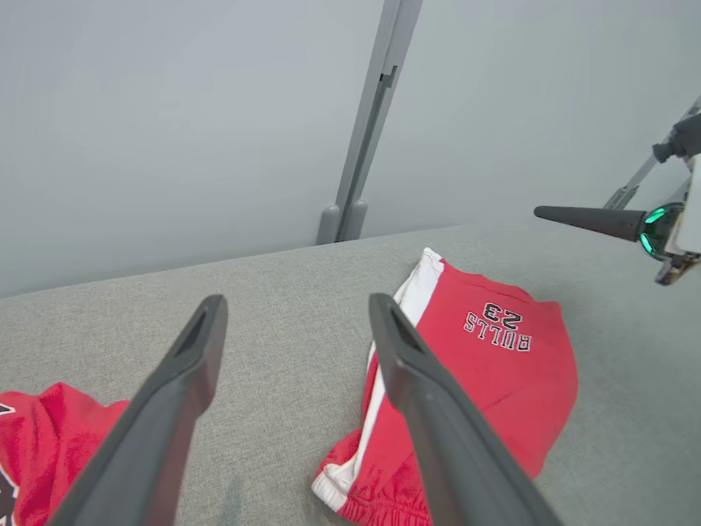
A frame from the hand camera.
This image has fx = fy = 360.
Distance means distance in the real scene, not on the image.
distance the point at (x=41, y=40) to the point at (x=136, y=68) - 10.0 cm.
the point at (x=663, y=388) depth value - 39.2 cm.
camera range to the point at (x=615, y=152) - 106.1 cm.
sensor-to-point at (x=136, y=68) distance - 40.5 cm.
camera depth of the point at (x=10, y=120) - 37.0 cm.
